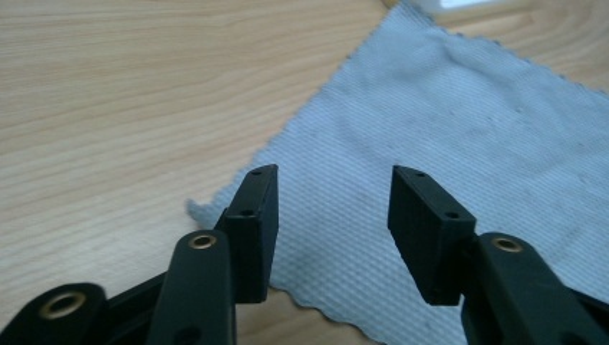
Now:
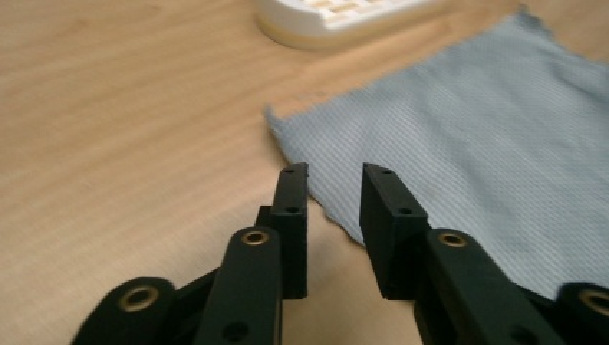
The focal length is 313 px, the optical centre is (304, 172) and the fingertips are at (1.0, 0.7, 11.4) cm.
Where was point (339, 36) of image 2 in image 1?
[448, 14]
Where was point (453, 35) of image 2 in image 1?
[535, 25]
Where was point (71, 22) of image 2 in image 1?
out of view
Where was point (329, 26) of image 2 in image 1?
[443, 4]
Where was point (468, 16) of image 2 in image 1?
[549, 13]
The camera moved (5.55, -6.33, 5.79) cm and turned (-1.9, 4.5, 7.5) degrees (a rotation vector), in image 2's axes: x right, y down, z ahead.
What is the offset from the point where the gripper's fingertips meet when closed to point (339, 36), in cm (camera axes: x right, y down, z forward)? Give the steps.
Match in image 1: (448, 14)
Lens distortion: small
Corrected for the turn = (448, 14) rotated by (1.9, -4.5, -7.5) degrees = (400, -10)
Parallax in x = 400 − 339 = 61 px
Pixels from centre = 400 − 304 = 96 px
Depth = (focal length × move right − pixels from centre × move ahead) / parallax = (313 × 5.55 − 96 × 5.79) / 61 = (1737.15 − 555.84) / 61 = 1181.31 / 61 = 19.4 cm
Right of the camera = (x − centre x) × depth / focal length = (339 − 304) × 19.4 / 313 = 2.2 cm
Down from the camera = (y − centre y) × depth / focal length = (36 − 172) × 19.4 / 313 = -8.4 cm
Offset = (right, down, depth) − fingertips = (2.2, -8.4, 19.4) − (1.0, 0.7, 11.4) = (1.2, -9.1, 8.0) cm
Between the fingers? no
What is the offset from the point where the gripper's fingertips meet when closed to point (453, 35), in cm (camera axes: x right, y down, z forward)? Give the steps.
Match in image 1: (535, 25)
Lens distortion: small
Corrected for the turn = (535, 25) rotated by (1.9, -4.5, -7.5) degrees = (482, -7)
Parallax in y = -7 − 35 = -42 px
Pixels from centre = -7 − 172 = -179 px
Depth = (focal length × move down − pixels from centre × move ahead) / parallax = (313 × (-6.33) − (-179) × 5.79) / (-42) = (-1981.29 − (-1036.41)) / (-42) = -944.88 / (-42) = 22.5 cm
Right of the camera ≈ 10.7 cm
Down from the camera ≈ -10.0 cm
Offset = (right, down, depth) − fingertips = (10.7, -10.0, 22.5) − (1.0, 0.7, 11.4) = (9.7, -10.7, 11.1) cm
Between the fingers? no
